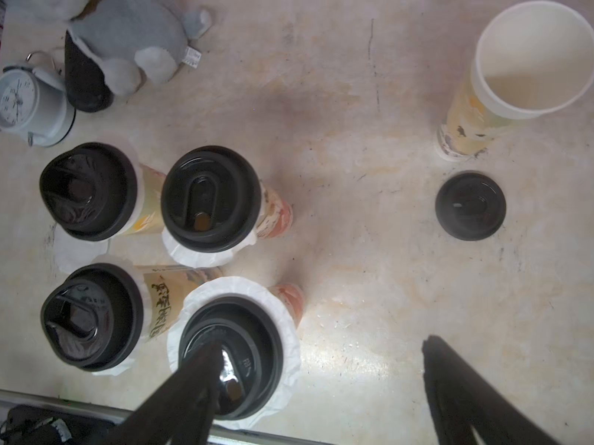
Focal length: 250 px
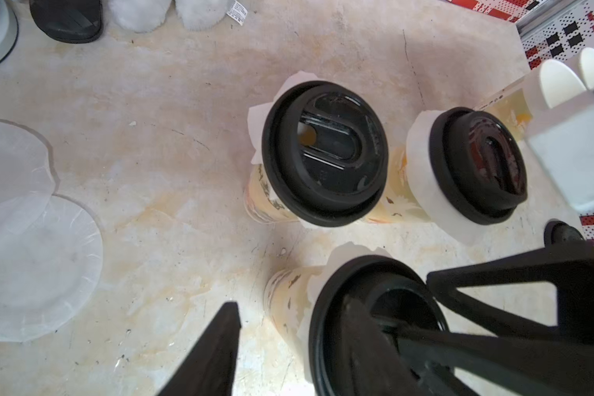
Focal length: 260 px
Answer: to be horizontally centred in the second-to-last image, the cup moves left.
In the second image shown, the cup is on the right.
